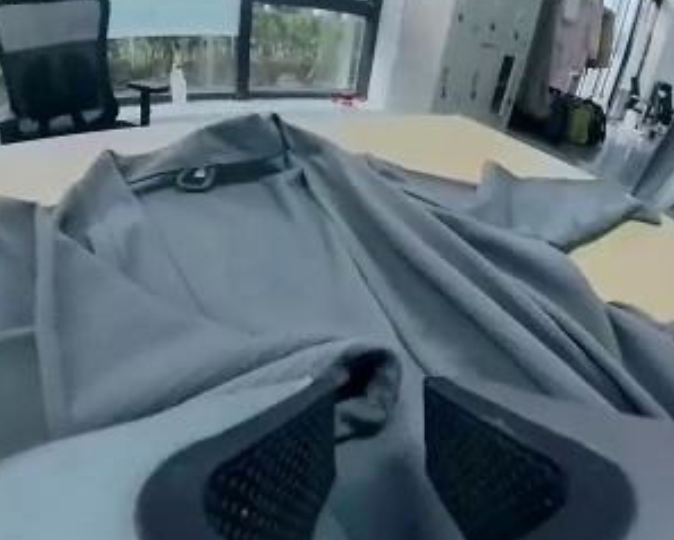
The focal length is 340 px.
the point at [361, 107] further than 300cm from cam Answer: No.
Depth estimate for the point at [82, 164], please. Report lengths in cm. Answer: 32.6cm.
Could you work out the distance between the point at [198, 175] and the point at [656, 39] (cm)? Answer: 727.9cm.
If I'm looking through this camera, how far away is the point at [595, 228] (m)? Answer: 0.313m.
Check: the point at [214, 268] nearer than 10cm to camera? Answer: No.
